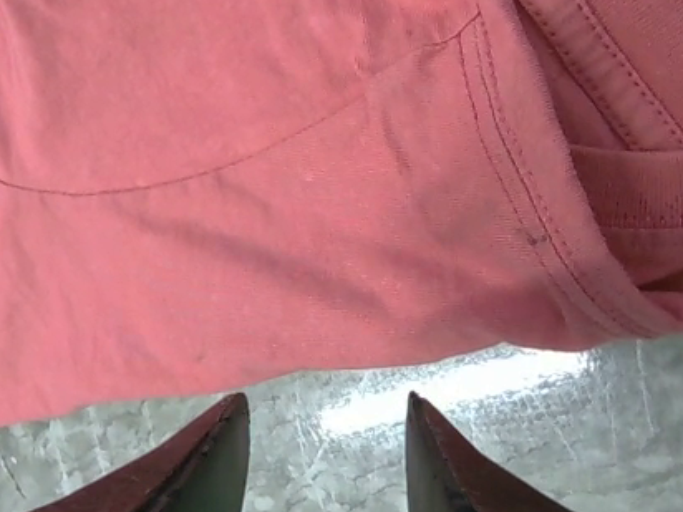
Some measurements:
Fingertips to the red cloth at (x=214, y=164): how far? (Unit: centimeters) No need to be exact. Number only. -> 10
